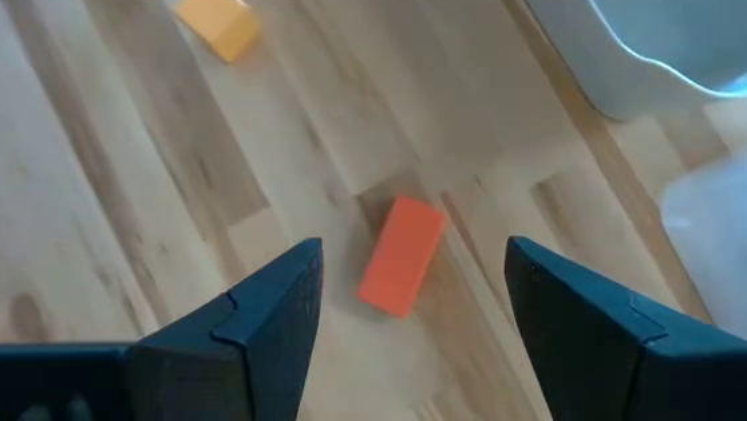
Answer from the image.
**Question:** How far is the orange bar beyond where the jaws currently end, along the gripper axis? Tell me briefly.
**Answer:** 10.9cm ahead.

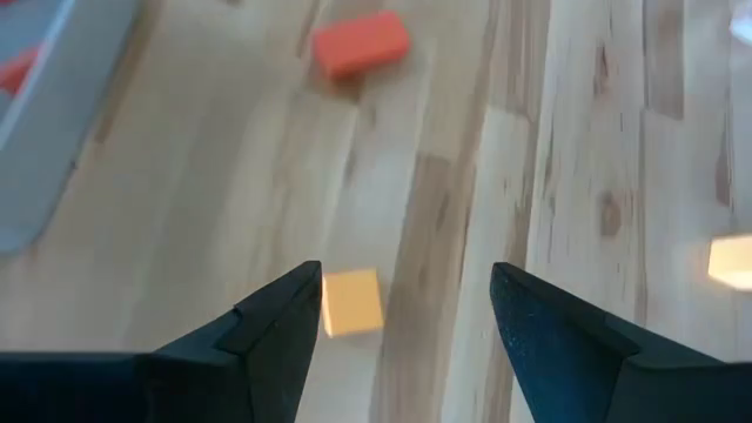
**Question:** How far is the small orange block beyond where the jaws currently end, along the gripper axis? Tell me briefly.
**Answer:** 7.0cm ahead.

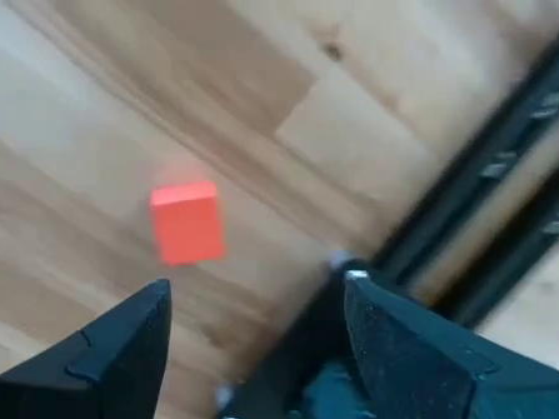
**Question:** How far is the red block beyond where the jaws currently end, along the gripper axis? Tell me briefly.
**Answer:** 7.4cm ahead.

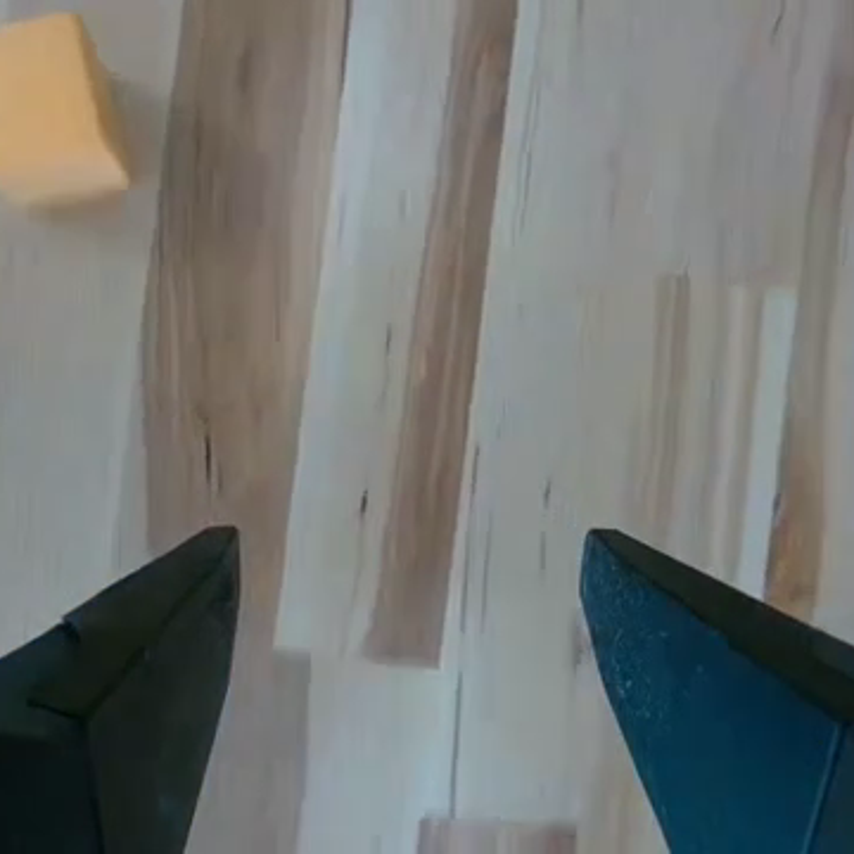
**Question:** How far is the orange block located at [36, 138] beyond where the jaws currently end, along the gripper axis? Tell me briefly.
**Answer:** 8.1cm ahead.

